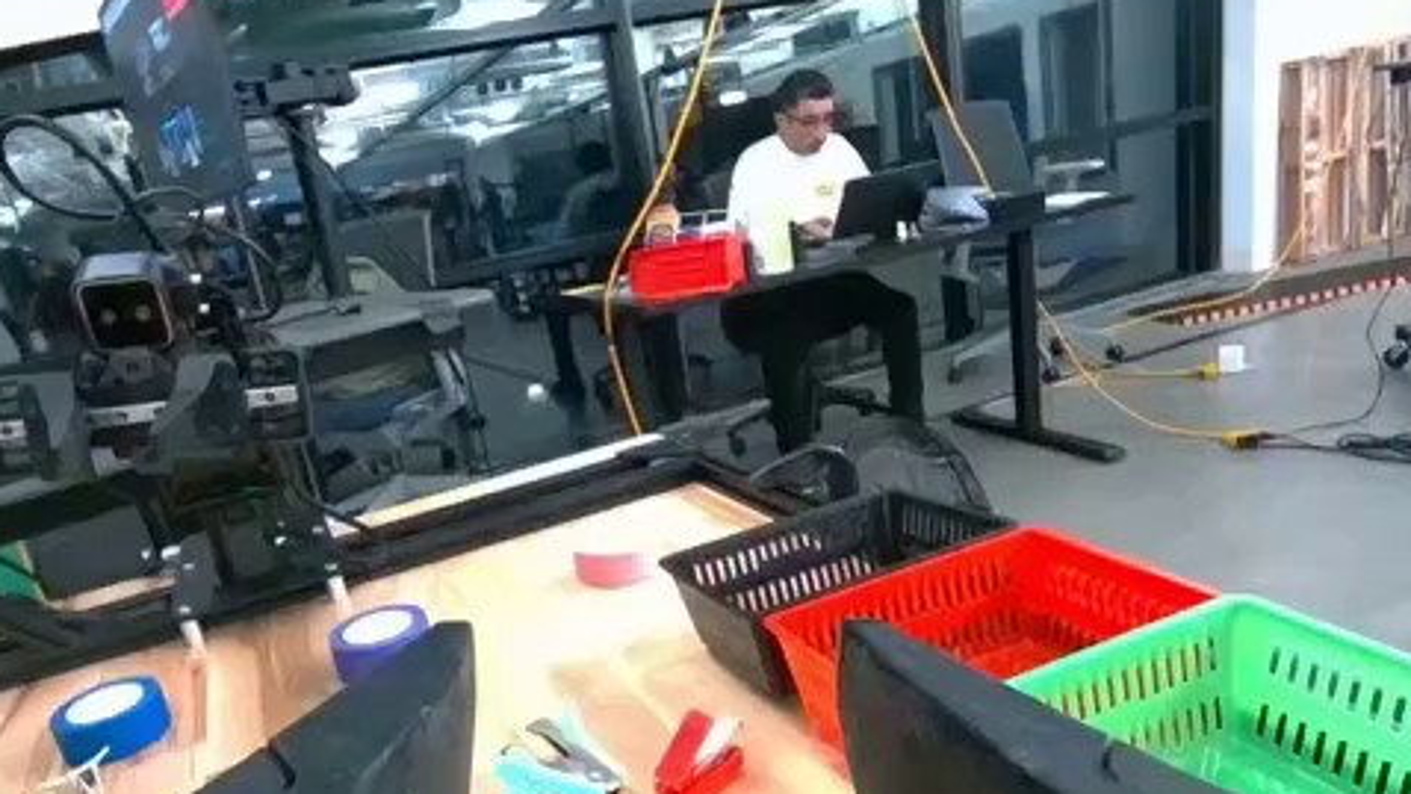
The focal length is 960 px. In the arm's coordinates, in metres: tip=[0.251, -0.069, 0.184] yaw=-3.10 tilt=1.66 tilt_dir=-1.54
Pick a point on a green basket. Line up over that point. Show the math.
Green basket: pixel (1291, 712)
Spot straight below the gripper: below the picture
Gap right in the picture ≈ 0.221 m
Gap up in the picture ≈ 0.216 m
Picture right, in the arm's axes = (cos(yaw), sin(yaw)) = (cos(-3.10), sin(-3.10)) = (-0.999, -0.042)
Picture up, in the arm's axes = (-sin(yaw), cos(yaw)) = (0.042, -0.999)
Move = gap right × picture right + gap up × picture up = 0.221 × (-0.999, -0.042) + 0.216 × (0.042, -0.999) = (-0.212, -0.225) m
Target = tip + move = (0.251, -0.069) + (-0.212, -0.225) = (0.039, -0.294) m
Length of the move = √((-0.212)² + (-0.225)²) = 0.309 m
Lined up before the move (within 0.02 m)? 0.309 ≥ 0.02, so no
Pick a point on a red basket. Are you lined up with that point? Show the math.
Red basket: pixel (1022, 597)
Spot straight below the gripper: below the picture
Gap right in the picture ≈ 0.173 m
Gap up in the picture ≈ 0.330 m
Picture right, in the arm's axes = (cos(yaw), sin(yaw)) = (cos(-3.10), sin(-3.10)) = (-0.999, -0.042)
Picture up, in the arm's axes = (-sin(yaw), cos(yaw)) = (0.042, -0.999)
Move = gap right × picture right + gap up × picture up = 0.173 × (-0.999, -0.042) + 0.330 × (0.042, -0.999) = (-0.159, -0.337) m
Target = tip + move = (0.251, -0.069) + (-0.159, -0.337) = (0.092, -0.406) m
Length of the move = √((-0.159)² + (-0.337)²) = 0.373 m
Lined up (within 0.02 m)? 0.373 ≥ 0.02, so no
